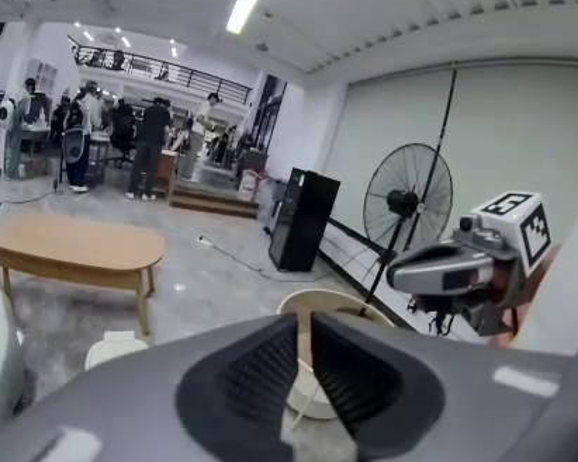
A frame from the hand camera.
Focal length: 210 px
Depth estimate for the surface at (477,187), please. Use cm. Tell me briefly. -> Looking through the camera, the surface at (477,187) is about 135.2cm away.
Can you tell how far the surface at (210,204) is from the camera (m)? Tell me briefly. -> The surface at (210,204) appears at a camera distance of 3.373m.
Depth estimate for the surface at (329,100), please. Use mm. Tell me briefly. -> From where the picture was taken, the surface at (329,100) is about 2923mm away.
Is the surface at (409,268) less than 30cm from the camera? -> Yes.
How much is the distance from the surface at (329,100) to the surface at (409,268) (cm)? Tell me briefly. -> The distance separating the surface at (329,100) and the surface at (409,268) is roughly 348.8cm.
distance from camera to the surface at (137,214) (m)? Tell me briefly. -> The surface at (137,214) is at a depth of 2.353m.
